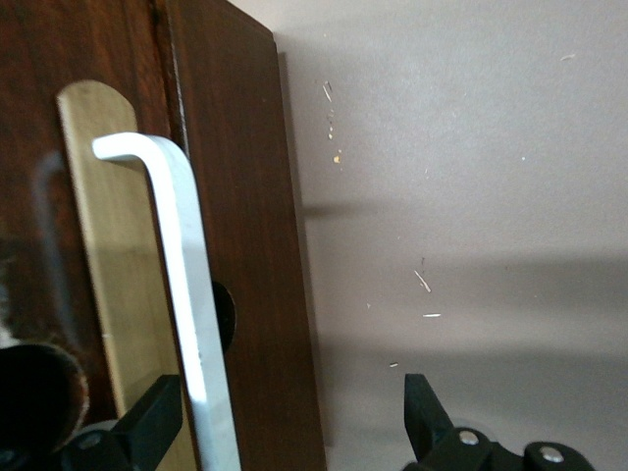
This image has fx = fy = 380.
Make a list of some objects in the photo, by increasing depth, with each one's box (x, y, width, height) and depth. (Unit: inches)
silver metal handle: [92, 132, 148, 339], 4.9 in
dark brown wooden cabinet: [0, 0, 325, 470], 7.3 in

